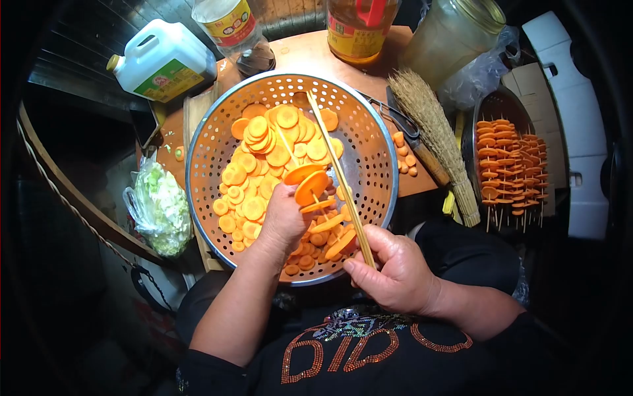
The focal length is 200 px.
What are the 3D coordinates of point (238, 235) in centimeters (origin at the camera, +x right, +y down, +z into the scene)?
(-14.8, 8.3, 34.9)

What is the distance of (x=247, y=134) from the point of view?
339 mm

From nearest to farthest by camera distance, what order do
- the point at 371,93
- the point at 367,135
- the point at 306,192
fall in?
the point at 306,192, the point at 367,135, the point at 371,93

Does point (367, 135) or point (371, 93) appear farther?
point (371, 93)

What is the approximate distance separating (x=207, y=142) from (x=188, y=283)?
403 millimetres

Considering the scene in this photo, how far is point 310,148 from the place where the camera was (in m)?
0.359

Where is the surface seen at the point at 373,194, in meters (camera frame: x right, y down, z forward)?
(0.091, 0.007, 0.331)

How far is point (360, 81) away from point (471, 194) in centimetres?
32.6

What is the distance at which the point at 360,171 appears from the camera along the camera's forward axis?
13.95 inches

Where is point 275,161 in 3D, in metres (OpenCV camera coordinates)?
(-0.078, -0.052, 0.360)

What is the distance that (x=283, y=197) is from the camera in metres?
0.250

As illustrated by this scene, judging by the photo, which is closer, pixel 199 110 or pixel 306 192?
pixel 306 192

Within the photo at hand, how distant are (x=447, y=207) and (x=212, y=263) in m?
0.535

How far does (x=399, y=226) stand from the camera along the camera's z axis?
23.76 inches

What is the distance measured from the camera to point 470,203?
0.339 meters

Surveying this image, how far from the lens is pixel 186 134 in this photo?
14.24 inches

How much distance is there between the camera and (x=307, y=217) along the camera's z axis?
25.6cm

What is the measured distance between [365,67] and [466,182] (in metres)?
0.310

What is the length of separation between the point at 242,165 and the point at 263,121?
0.303 feet

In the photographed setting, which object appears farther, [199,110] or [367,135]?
[199,110]

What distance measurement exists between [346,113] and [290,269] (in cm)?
28.1

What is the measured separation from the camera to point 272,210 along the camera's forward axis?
25.0cm

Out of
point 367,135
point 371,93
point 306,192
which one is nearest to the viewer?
point 306,192
